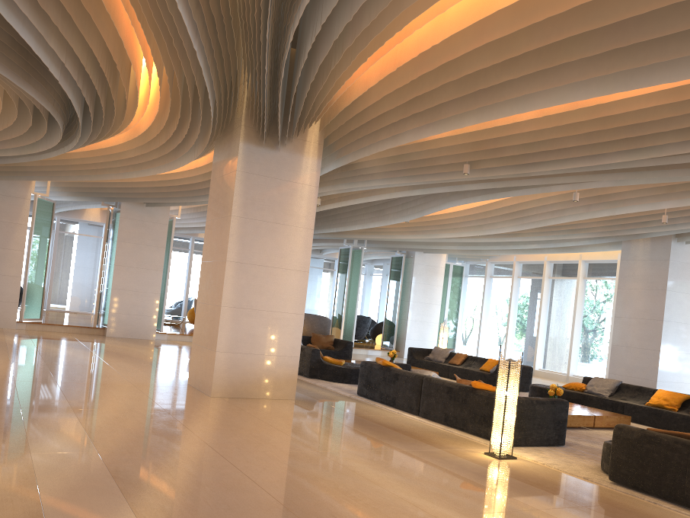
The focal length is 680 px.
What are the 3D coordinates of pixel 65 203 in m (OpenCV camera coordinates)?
(-8.59, -1.70, 21.37)

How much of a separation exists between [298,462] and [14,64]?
537 cm

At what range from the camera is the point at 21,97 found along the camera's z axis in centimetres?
919

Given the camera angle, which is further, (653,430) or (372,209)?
(372,209)

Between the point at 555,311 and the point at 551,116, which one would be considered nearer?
the point at 551,116

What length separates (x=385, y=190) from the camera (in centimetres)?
1252

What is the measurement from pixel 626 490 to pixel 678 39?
12.8 ft

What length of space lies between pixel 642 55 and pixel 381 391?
629 centimetres

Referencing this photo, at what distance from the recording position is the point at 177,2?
17.0 ft

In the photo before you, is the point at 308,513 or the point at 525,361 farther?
the point at 525,361

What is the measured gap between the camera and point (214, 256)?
9.87 metres

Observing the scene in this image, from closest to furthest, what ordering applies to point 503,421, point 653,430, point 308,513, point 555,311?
1. point 308,513
2. point 653,430
3. point 503,421
4. point 555,311

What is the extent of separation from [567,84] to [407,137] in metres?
2.47

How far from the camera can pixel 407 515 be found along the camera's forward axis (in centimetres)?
465

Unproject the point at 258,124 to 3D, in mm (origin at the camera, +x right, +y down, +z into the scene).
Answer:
(-1196, -1861, 9592)

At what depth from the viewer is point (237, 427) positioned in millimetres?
7236

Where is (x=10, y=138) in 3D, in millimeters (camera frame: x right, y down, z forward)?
(-5724, -2052, 11984)

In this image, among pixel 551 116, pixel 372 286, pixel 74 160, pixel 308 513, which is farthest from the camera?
pixel 372 286

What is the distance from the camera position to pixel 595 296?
18.5 metres

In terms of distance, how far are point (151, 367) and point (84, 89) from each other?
210 inches

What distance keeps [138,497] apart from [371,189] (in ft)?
29.7

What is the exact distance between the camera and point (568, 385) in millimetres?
12647

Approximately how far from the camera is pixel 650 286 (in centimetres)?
1391
